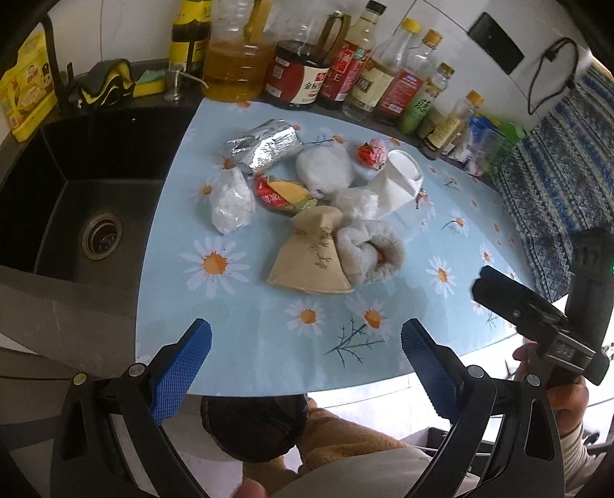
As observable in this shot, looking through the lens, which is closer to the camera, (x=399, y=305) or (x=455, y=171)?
(x=399, y=305)

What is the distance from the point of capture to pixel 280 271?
0.697 ft

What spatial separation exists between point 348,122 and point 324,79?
10.0cm

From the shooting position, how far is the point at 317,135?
13.95 inches

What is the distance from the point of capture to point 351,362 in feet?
0.731

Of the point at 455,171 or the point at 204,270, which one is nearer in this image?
the point at 204,270

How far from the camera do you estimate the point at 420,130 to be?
46.1cm

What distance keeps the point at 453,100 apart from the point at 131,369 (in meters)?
0.683

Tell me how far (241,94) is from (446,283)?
453 millimetres

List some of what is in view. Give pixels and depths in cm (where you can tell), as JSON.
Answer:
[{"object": "bin", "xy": [255, 429], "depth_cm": 49.0}, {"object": "bench", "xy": [269, 345], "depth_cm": 20.5}, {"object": "sink", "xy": [58, 215]}]

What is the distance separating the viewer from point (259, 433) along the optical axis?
48.0cm

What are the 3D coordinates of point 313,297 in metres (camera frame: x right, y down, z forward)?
(0.005, 0.042, 0.239)

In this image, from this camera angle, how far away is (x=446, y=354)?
0.077 metres

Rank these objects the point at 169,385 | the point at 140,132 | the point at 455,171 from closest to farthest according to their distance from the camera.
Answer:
the point at 169,385, the point at 140,132, the point at 455,171

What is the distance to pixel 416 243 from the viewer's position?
32.3 cm

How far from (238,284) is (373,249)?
14.0cm

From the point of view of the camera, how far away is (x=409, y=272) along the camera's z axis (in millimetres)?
295

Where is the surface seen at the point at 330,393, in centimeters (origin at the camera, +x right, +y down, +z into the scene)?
(10.9, 67.2, 101.4)
